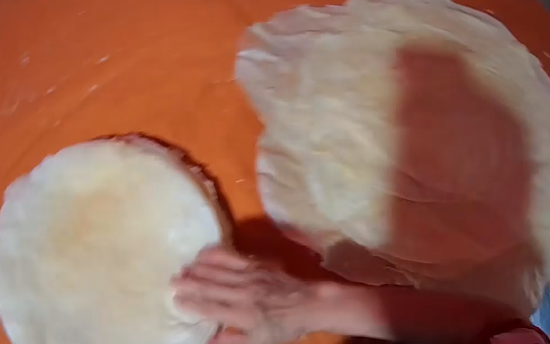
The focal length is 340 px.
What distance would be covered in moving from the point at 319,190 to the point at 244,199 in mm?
102

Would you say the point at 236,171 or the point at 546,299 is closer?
the point at 236,171

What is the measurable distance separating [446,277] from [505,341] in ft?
0.655

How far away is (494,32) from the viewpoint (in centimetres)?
62.8

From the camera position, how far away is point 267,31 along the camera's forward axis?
600mm

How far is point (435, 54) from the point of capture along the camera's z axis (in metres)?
0.582

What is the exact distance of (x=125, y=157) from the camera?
0.447 m

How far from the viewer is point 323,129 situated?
50.9cm

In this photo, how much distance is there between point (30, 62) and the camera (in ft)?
1.932

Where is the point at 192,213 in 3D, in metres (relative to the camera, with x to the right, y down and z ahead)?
(-0.102, 0.051, 0.415)

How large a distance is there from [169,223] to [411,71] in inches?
18.56

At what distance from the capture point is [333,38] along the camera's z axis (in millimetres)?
595

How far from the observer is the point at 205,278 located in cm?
31.9

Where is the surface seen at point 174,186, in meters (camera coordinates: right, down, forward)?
(-0.130, 0.019, 0.429)

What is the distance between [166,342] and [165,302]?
0.047 meters

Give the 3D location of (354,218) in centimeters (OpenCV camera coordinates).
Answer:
(10.7, 6.2, 44.9)

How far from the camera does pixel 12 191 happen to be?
0.424 meters

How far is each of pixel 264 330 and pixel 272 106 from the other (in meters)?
0.339

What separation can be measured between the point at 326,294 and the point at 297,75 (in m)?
0.364

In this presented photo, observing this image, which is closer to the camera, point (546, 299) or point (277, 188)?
point (277, 188)
